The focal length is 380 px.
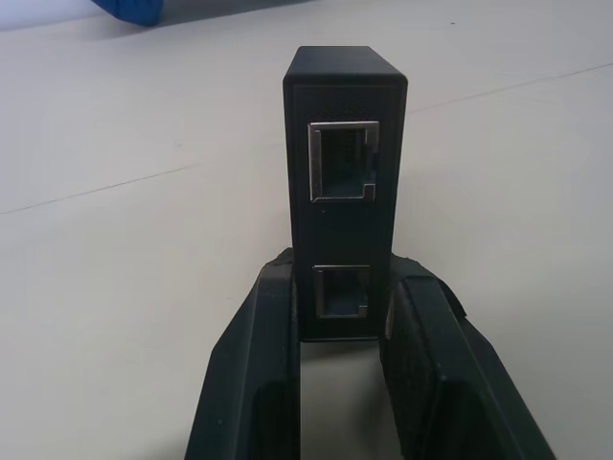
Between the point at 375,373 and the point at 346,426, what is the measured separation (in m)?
0.013

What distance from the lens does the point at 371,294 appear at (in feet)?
0.261

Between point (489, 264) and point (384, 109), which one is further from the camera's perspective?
point (489, 264)

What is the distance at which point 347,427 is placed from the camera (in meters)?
0.078

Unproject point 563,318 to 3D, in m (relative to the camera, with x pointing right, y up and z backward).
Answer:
(0.065, -0.022, -0.094)

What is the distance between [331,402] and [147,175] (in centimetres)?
13.1

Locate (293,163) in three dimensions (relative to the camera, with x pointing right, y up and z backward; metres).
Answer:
(-0.002, 0.013, -0.070)

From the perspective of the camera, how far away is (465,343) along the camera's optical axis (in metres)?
0.062

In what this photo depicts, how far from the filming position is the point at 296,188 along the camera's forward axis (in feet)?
0.232

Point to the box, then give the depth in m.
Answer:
(348, 173), 0.070 m

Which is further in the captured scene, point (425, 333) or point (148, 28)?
point (148, 28)

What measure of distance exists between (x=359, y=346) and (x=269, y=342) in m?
0.033

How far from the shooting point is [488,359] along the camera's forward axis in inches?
2.43

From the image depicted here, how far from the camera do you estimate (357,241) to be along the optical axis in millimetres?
75

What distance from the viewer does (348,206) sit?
0.072 meters

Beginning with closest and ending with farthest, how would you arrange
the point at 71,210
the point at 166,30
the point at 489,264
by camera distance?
the point at 489,264 → the point at 71,210 → the point at 166,30

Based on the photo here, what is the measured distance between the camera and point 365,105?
0.215ft
